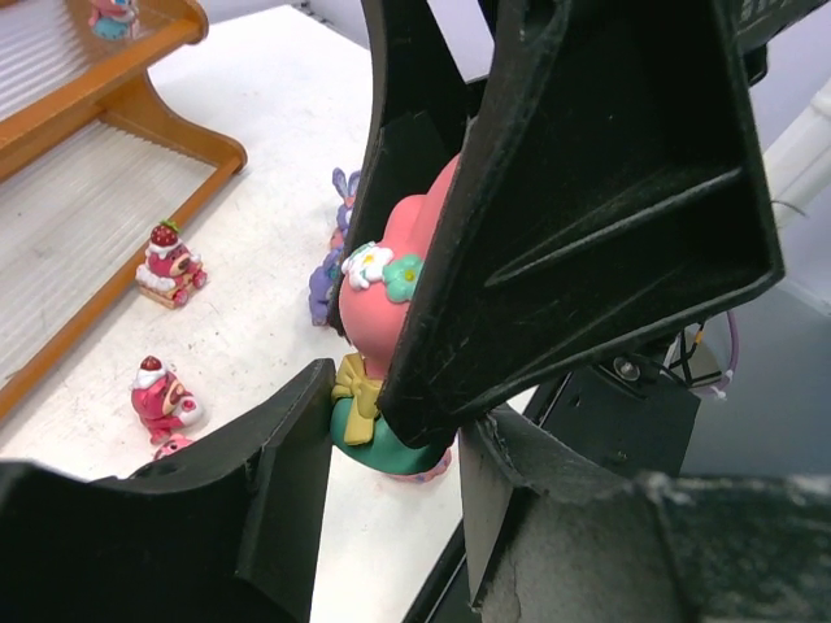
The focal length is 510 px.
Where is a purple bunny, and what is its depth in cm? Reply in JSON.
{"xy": [321, 282], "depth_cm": 46.0}
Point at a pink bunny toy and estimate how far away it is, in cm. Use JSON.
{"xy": [382, 271], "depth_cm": 11.4}
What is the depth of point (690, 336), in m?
0.61
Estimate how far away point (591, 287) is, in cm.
10.0
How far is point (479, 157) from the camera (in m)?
0.09
